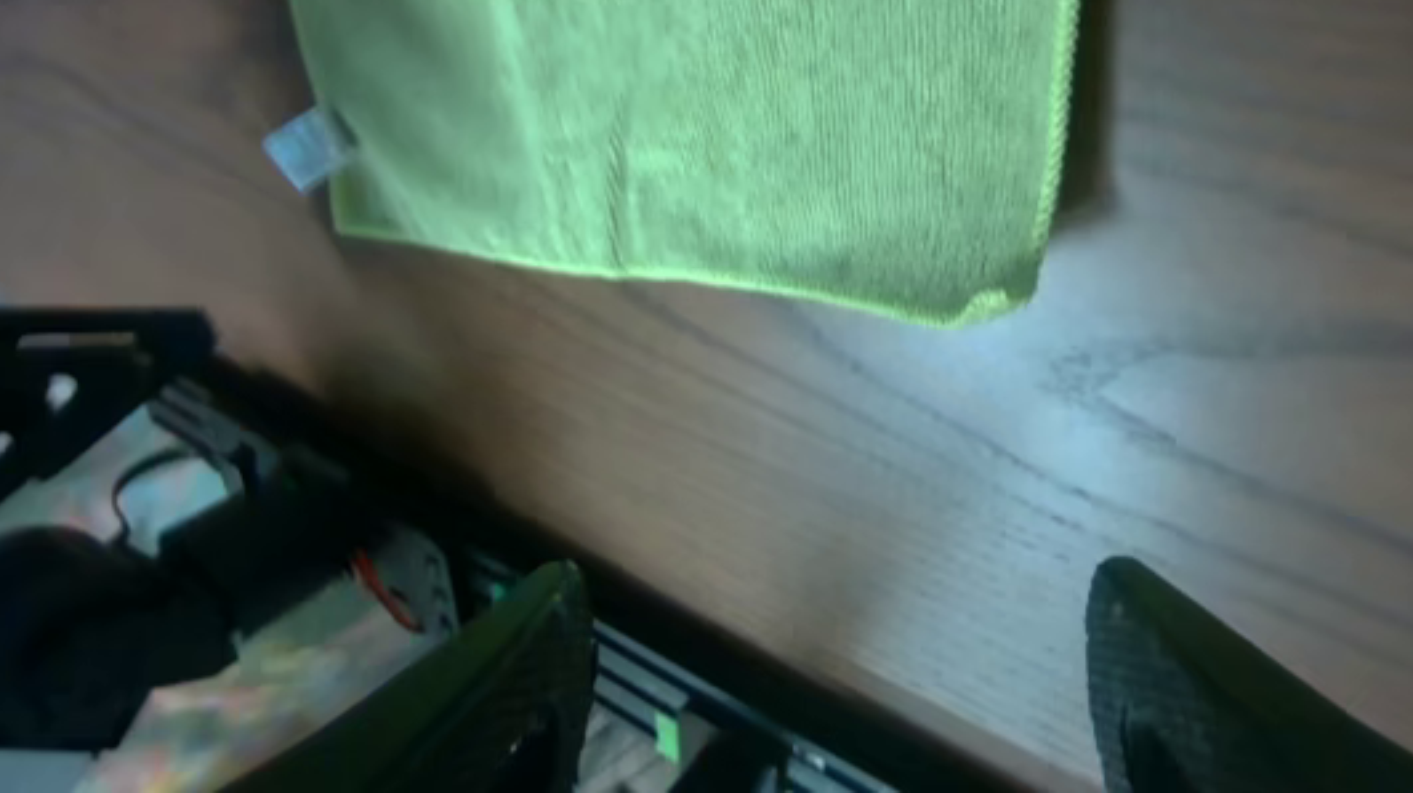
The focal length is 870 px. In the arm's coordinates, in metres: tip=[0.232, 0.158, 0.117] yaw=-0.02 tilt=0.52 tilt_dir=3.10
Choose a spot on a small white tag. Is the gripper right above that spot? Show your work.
Small white tag: pixel (307, 145)
Spot straight below the gripper: (1117, 258)
Error right in the image ≈ -0.302 m
Error up in the image ≈ -0.005 m (measured in the arm's xy plane; from this camera angle, the point appears above the landing spot)
Image right, in the arm's axes = (cos(yaw), sin(yaw)) = (cos(-0.02), sin(-0.02)) = (1.000, -0.020)
Image up, in the arm's axes = (-sin(yaw), cos(yaw)) = (0.020, 1.000)
Move = error right × image right + error up × image up = -0.302 × (1.000, -0.020) + (-0.005) × (0.020, 1.000) = (-0.302, 0.001) m
Target = tip + move = (0.232, 0.158) + (-0.302, 0.001) = (-0.070, 0.159) m
Distance to move = √((-0.302)² + 0.001²) = 0.302 m
Lined up (within 0.02 m)? 0.302 ≥ 0.02, so no
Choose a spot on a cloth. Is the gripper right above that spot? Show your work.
Cloth: pixel (690, 49)
Spot straight below the gripper: (1117, 258)
Error right in the image ≈ -0.122 m
Error up in the image ≈ 0.040 m
Image right, in the arm's axes = (cos(yaw), sin(yaw)) = (cos(-0.02), sin(-0.02)) = (1.000, -0.020)
Image up, in the arm's axes = (-sin(yaw), cos(yaw)) = (0.020, 1.000)
Move = error right × image right + error up × image up = -0.122 × (1.000, -0.020) + 0.040 × (0.020, 1.000) = (-0.121, 0.042) m
Target = tip + move = (0.232, 0.158) + (-0.121, 0.042) = (0.111, 0.200) m
Distance to move = √((-0.121)² + 0.042²) = 0.128 m
Lined up (within 0.02 m)? 0.128 ≥ 0.02, so no
